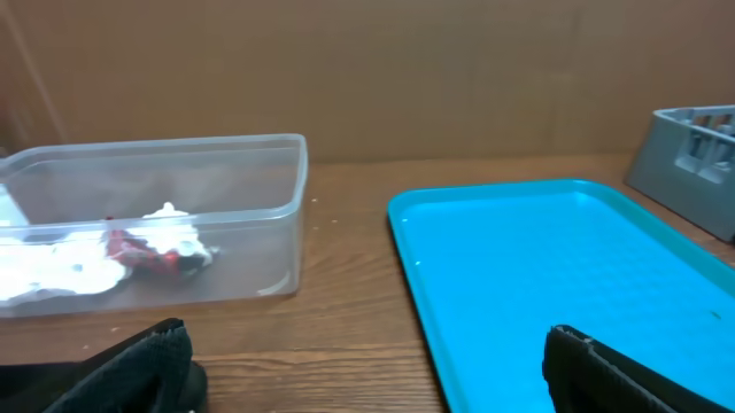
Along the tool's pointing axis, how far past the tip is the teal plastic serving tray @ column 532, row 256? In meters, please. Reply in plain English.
Measured along the approach axis, the fingertips are short of the teal plastic serving tray @ column 532, row 256 by 0.257 m.

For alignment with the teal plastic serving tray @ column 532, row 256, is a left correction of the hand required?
nope

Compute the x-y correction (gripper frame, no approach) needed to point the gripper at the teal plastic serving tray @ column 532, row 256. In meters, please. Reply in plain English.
In the gripper frame, pointing the fingers straight at the teal plastic serving tray @ column 532, row 256 calls for a shift of 0.170 m to the right and 0.145 m down.

